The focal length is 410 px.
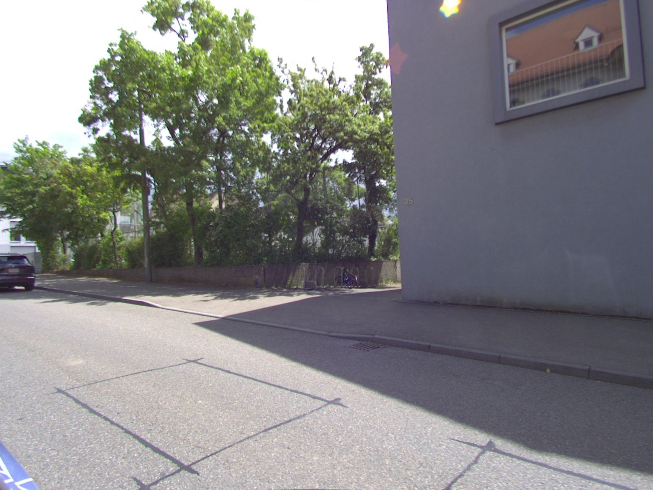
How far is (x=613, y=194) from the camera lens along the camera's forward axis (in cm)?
792

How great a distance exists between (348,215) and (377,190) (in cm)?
305

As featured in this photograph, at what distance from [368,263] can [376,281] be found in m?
0.91

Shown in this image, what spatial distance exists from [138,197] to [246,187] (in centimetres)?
935

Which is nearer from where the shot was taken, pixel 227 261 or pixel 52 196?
pixel 227 261

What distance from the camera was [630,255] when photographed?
25.5 feet

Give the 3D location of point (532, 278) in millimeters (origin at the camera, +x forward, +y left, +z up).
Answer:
(8786, -4369, -695)

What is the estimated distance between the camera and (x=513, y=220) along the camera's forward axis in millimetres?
9034

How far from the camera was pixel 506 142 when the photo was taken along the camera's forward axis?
9.10m

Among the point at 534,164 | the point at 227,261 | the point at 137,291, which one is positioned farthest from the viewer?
the point at 227,261

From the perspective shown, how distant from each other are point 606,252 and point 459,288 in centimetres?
296

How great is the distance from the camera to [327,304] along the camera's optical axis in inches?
398

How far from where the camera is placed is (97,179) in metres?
21.9

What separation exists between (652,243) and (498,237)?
2.64m

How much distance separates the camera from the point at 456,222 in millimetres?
9805

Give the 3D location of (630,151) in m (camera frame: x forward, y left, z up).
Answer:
(7.75, -5.64, 1.69)

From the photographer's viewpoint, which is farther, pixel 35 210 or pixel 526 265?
pixel 35 210

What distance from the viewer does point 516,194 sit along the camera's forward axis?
9004 mm

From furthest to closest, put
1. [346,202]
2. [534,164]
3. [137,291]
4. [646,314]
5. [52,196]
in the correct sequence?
[52,196]
[346,202]
[137,291]
[534,164]
[646,314]

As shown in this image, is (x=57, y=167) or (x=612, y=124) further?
(x=57, y=167)

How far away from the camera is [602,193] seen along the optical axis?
802cm

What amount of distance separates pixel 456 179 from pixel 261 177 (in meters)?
6.69

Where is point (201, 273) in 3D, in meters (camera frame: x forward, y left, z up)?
(16.75, 5.19, -1.14)
